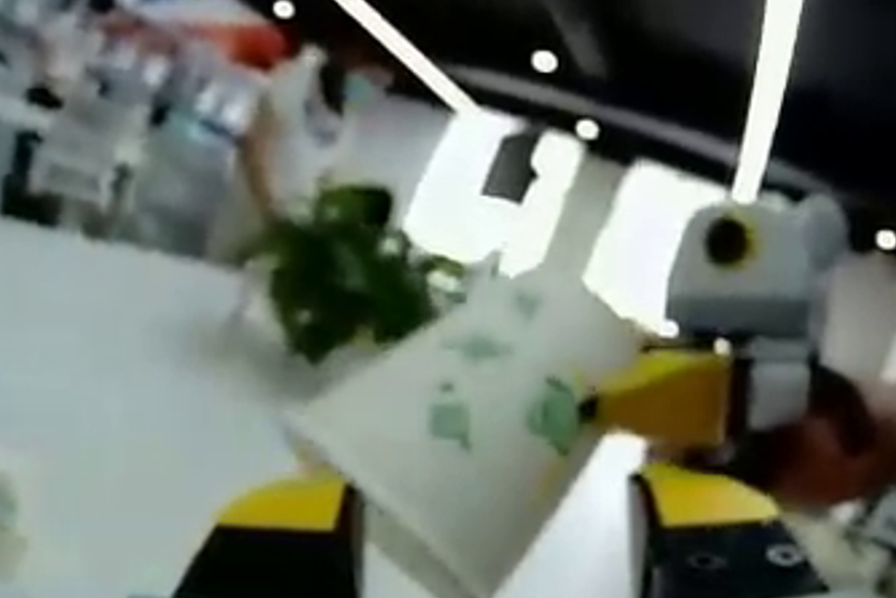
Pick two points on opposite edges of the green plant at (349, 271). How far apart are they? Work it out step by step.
Physical span ≈ 23.8 cm
Edges: (277, 317), (406, 236)
Span in the image = sqrt((406 - 277)^2 + (317 - 236)^2) = 152 px
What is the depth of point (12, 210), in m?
2.02
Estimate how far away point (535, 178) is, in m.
2.27
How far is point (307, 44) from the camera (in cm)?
555.3
